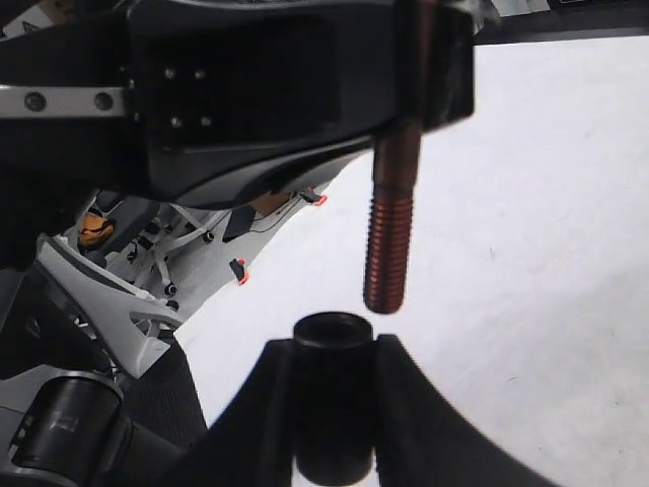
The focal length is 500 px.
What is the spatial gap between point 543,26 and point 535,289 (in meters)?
0.460

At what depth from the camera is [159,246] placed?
3.057m

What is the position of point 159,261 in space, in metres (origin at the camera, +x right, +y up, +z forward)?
(-0.973, -0.225, 2.884)

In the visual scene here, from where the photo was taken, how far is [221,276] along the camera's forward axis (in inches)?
97.53

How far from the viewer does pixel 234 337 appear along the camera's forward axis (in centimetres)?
59.6

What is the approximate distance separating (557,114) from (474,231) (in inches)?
6.58

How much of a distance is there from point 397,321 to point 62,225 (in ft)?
1.100

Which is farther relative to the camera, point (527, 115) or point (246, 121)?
point (527, 115)

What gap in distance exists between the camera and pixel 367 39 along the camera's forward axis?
0.363 feet

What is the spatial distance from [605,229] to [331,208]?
0.355 meters

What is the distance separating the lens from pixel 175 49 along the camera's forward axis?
0.128 m

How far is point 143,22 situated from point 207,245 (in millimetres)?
2809

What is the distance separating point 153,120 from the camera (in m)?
0.133

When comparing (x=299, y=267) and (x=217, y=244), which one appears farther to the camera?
(x=217, y=244)

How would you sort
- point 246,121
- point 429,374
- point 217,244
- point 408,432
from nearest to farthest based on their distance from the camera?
point 408,432 → point 246,121 → point 429,374 → point 217,244

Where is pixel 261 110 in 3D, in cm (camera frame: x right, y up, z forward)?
(-1.7, 2.8, 12.6)

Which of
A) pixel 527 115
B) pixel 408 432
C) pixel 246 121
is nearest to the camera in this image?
pixel 408 432

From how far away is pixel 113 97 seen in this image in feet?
0.471

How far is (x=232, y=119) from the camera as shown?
0.423 ft

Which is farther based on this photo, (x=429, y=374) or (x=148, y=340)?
(x=148, y=340)

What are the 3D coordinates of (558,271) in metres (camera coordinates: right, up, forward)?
(0.178, -0.038, 0.388)

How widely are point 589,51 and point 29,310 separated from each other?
3.827ft

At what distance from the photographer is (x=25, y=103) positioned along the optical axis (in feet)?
0.472
